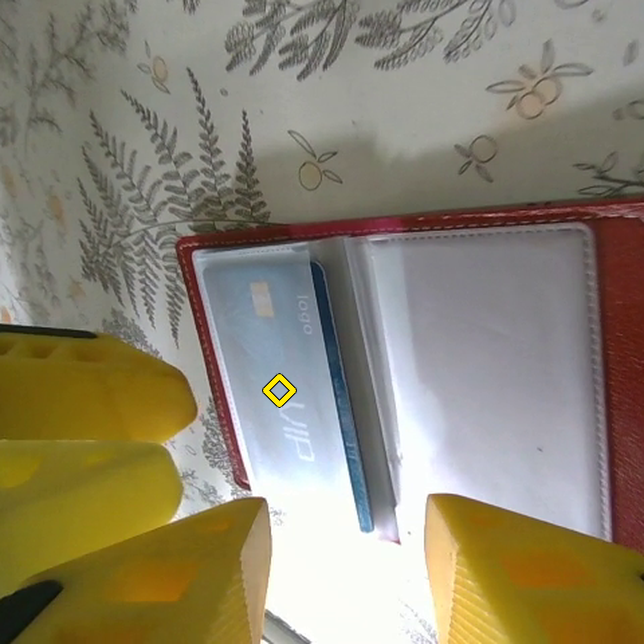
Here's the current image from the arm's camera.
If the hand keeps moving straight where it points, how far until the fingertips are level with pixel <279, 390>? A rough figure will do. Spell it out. seventy-three millimetres
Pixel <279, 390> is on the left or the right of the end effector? left
